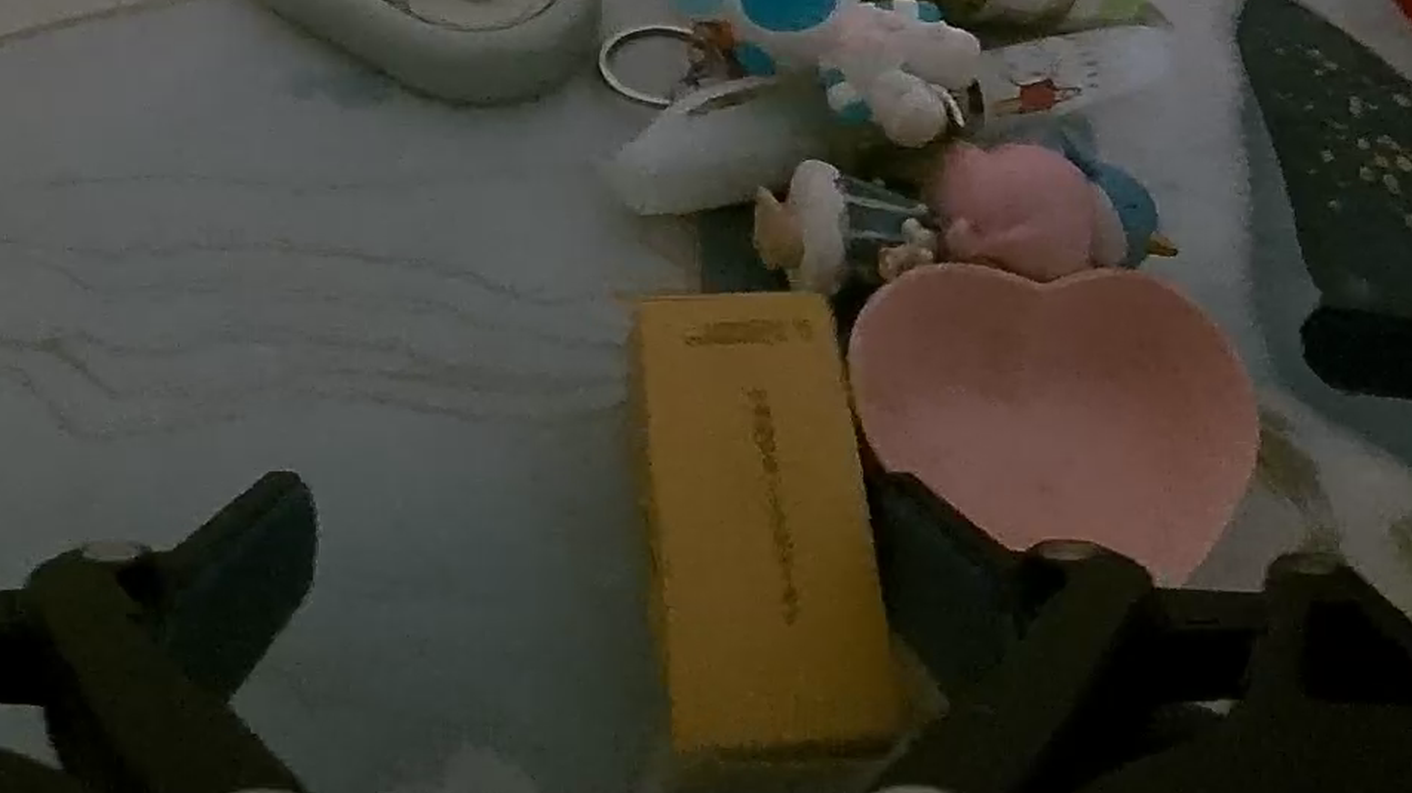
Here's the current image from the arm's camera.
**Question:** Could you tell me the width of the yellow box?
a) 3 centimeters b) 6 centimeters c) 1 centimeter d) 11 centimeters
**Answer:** a)

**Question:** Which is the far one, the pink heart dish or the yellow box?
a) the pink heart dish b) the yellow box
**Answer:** a)

